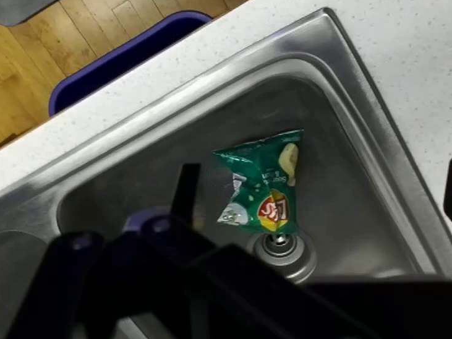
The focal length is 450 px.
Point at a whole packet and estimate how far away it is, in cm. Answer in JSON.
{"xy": [266, 182], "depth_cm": 58.5}
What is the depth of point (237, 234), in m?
0.694
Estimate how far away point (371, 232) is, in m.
0.673
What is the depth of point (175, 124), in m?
0.499
